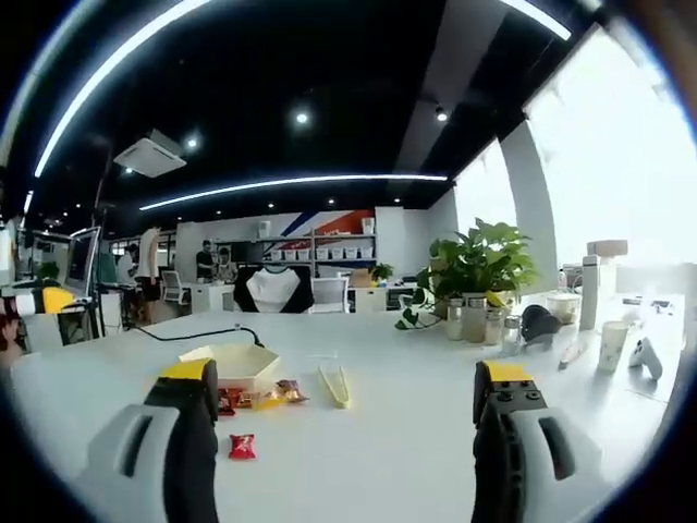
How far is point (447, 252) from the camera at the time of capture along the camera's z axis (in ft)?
2.217

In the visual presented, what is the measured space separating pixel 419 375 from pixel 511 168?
109.83 inches

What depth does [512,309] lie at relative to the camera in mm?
507

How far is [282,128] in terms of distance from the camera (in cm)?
265.2

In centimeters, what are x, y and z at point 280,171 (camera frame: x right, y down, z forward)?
(-118.8, -161.2, 386.2)

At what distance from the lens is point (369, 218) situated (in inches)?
202.91

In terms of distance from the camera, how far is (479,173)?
287.1 cm

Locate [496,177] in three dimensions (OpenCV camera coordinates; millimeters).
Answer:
(2035, -1117, 2465)

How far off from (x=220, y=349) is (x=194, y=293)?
328.1cm

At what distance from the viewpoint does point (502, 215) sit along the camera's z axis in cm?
243.0

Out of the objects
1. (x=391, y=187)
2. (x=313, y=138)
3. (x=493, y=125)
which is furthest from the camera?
(x=391, y=187)

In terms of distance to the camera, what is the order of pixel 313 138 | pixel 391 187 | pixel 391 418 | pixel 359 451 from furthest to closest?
pixel 391 187 > pixel 313 138 > pixel 391 418 > pixel 359 451

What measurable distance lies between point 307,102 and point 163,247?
5277 mm

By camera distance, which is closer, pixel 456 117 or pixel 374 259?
pixel 456 117

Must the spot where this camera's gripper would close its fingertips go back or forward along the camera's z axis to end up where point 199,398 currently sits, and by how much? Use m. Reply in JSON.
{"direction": "back", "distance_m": 0.065}

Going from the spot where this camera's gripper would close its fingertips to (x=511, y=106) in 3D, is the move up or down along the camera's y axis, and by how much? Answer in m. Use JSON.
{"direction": "up", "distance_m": 1.832}

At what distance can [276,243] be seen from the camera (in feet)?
17.266

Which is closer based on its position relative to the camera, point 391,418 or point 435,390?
point 391,418

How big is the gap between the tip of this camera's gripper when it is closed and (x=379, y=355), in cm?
42.6

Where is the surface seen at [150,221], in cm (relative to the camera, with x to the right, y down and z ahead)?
(-545.2, -106.5, 463.6)

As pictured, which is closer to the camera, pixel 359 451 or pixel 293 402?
pixel 359 451

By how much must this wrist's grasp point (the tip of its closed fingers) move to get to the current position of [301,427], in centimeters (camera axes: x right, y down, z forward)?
(-6.9, 16.2, 10.7)

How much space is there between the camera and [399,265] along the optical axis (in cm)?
494.2

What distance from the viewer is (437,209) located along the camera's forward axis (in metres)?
4.671

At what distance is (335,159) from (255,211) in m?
2.766

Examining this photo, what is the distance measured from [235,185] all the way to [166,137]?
72.43 inches

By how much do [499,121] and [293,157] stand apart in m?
3.141
